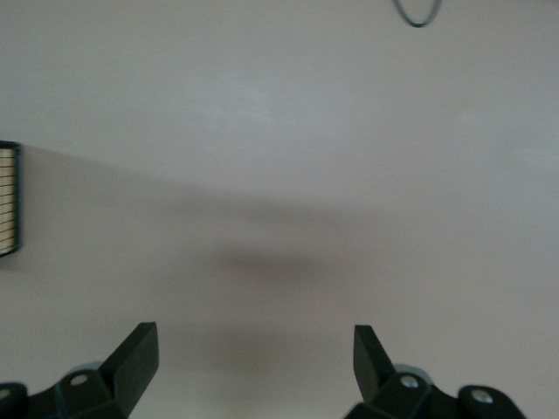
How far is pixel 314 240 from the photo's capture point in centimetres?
52.7

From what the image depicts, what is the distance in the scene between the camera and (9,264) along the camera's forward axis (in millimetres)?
505

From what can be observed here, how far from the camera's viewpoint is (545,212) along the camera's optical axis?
1.780 ft

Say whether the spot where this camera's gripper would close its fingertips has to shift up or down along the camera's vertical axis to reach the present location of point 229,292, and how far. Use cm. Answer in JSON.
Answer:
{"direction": "down", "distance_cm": 6.9}

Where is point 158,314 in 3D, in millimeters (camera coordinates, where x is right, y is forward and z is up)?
(-194, 531, -164)

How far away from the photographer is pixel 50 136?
1.570 ft

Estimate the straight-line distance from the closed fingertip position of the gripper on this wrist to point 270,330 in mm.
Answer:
406

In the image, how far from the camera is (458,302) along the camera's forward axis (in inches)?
22.05

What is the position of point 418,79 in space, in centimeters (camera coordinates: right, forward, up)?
(20.2, 49.6, 19.4)

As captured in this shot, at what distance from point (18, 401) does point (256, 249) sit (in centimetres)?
42.9

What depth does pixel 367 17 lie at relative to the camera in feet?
1.57

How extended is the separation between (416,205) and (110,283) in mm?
490

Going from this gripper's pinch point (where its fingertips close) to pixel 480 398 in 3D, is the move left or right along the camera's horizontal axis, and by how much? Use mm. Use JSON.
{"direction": "right", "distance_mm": 67}

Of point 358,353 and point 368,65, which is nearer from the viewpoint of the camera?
point 358,353

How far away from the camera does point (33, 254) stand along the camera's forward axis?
0.50 meters

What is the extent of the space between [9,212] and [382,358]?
0.56 meters

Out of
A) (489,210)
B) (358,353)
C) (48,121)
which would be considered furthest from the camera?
(489,210)

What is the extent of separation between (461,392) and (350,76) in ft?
1.53

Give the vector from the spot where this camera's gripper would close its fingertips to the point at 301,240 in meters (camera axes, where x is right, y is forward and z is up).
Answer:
(0.042, 0.362, 0.014)

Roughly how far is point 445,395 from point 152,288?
492 millimetres

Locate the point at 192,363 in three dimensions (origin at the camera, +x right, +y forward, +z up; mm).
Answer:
(-145, 548, -249)

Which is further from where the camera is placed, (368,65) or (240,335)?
(240,335)

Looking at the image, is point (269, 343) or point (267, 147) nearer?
point (267, 147)

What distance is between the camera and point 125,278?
519 millimetres

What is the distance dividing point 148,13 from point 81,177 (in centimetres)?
25.0

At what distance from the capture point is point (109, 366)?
0.381ft

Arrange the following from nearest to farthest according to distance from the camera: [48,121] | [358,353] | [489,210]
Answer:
1. [358,353]
2. [48,121]
3. [489,210]
